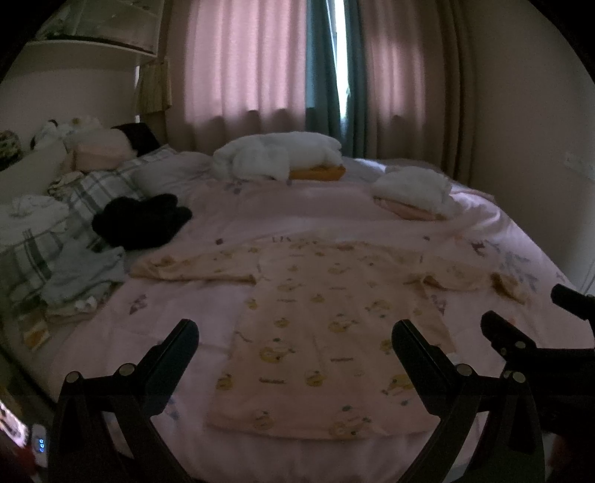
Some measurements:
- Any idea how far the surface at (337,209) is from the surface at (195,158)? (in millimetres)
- 783 millimetres.
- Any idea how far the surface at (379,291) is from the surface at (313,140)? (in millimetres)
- 745 millimetres.
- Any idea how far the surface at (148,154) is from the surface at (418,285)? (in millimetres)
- 1409 millimetres.
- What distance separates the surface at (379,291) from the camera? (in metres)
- 0.354 metres.
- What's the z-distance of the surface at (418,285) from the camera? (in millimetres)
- 358 millimetres.
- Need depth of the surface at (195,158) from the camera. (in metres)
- 1.003 metres.
